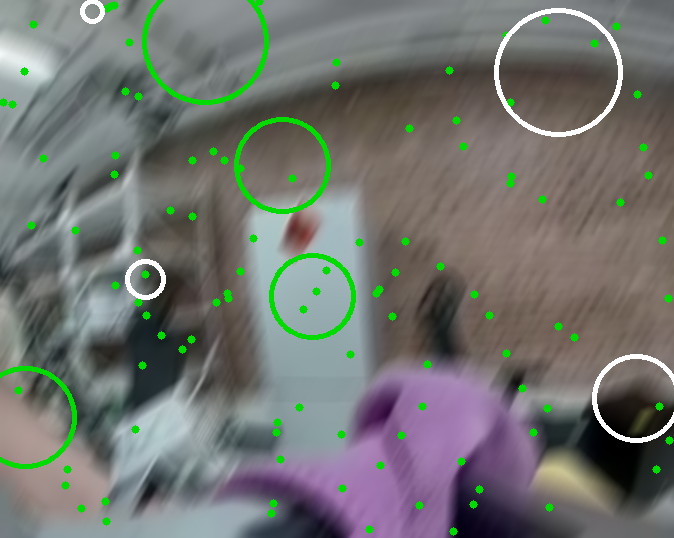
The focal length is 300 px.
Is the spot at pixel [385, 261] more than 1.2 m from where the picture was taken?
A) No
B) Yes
B
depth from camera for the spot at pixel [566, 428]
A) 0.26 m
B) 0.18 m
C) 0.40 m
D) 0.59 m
D
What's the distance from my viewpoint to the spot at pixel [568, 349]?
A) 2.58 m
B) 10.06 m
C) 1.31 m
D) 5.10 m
C
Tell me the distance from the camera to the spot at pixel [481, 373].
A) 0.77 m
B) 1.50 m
B
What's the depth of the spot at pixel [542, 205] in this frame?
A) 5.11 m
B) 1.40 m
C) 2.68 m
B
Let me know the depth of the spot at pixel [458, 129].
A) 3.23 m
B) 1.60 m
B
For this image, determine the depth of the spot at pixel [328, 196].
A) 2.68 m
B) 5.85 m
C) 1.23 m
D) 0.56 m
C
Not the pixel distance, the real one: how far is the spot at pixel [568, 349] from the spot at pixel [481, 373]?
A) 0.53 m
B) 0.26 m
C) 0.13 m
A
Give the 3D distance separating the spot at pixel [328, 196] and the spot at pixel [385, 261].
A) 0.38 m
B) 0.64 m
B
